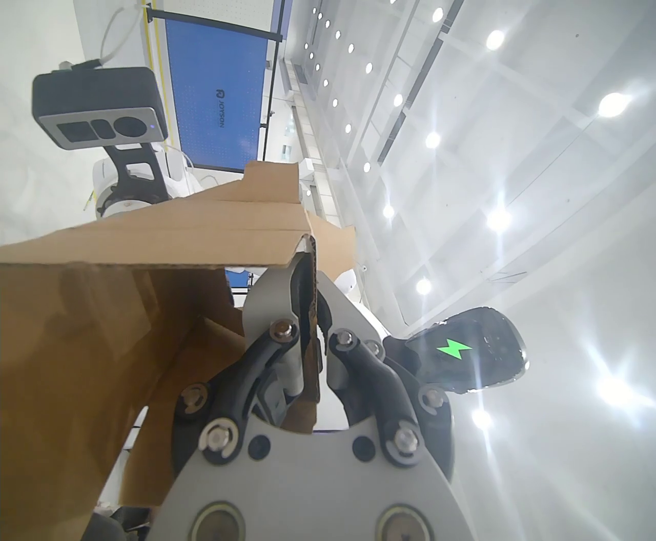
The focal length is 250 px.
the depth at the surface at <241, 117>? Answer: 2.74 meters
the depth at the surface at <547, 477>? Answer: 2.84 meters
the depth at the surface at <364, 164>? Answer: 6.08 meters
the depth at the surface at <280, 530>? Answer: 0.05 meters
the depth at the surface at <234, 142>? Answer: 2.95 meters
